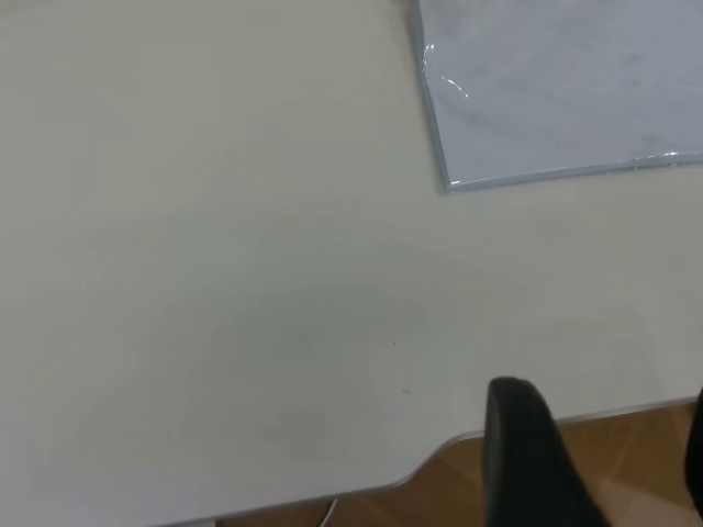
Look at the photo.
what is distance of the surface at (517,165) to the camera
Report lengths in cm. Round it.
Around 56 cm
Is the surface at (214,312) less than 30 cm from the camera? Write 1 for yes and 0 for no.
0
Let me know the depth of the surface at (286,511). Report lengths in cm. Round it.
Around 44 cm
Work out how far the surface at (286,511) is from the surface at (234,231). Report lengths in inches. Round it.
Around 8 in
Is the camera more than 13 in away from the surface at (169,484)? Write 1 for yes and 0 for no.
1
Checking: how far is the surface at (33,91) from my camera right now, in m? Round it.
Around 0.58 m
